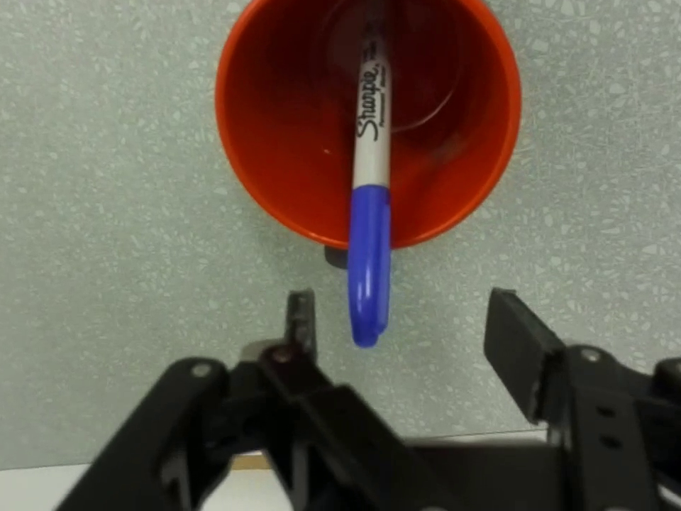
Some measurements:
Operator: I want to know how far the spot at x=205, y=36 is from the spot at x=127, y=101. Use mm. Return JSON.
Robot: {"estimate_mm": 57}
Operator: Report the depth value at the spot at x=560, y=107. Use mm. Return JSON.
Robot: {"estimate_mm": 221}
Operator: Of the two, the spot at x=225, y=340 and the spot at x=593, y=239, which one is farther back? Return JSON.
Robot: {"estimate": "spot at x=225, y=340"}
Operator: Give me the depth of the spot at x=127, y=101. Use mm. Return JSON.
Robot: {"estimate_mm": 257}
Operator: How much distance separates the camera from the spot at x=1, y=248? Use mm. Return JSON.
Robot: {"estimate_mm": 335}
